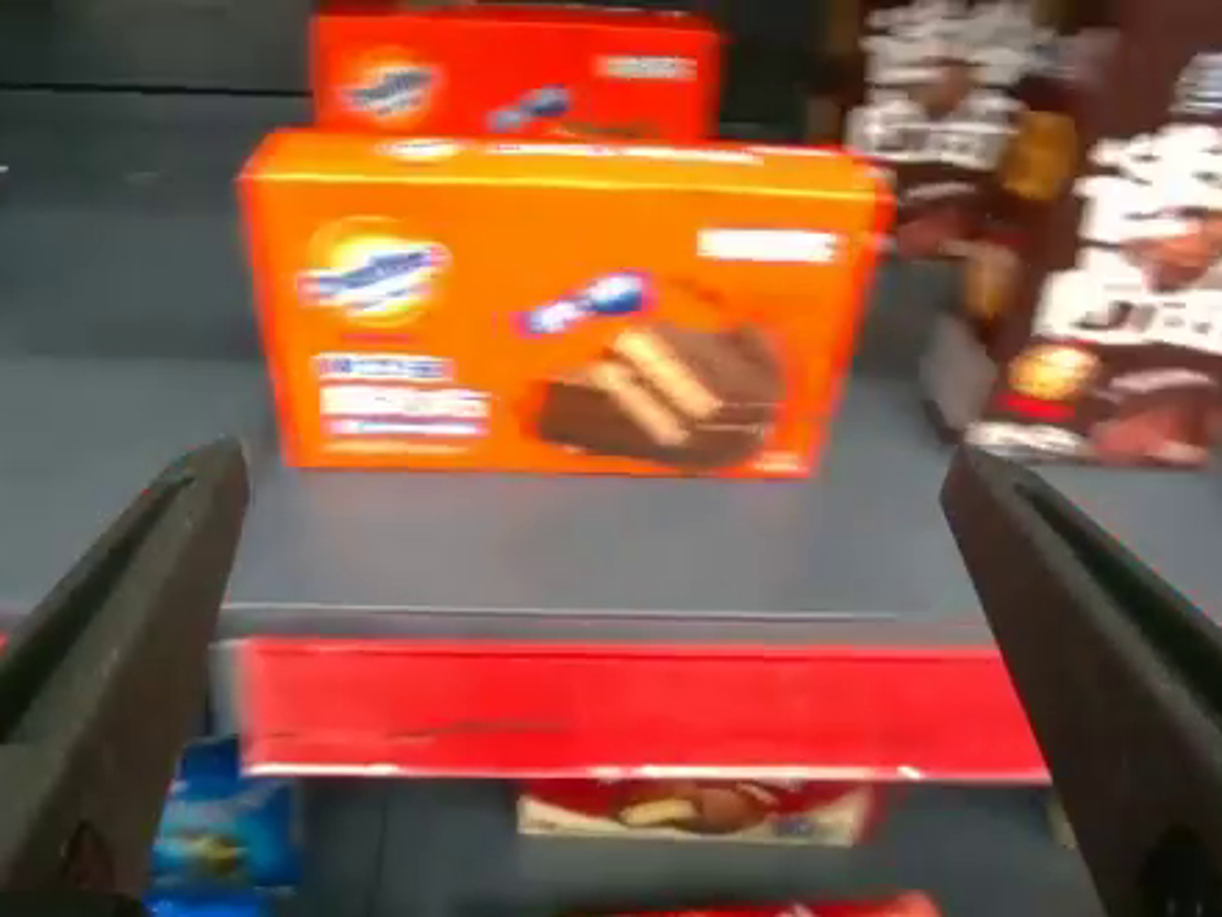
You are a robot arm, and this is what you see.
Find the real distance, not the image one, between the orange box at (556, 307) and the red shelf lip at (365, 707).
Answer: 12.2 centimeters.
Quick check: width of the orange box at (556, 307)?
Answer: 9.8 centimeters.
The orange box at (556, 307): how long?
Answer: 17.1 centimeters.
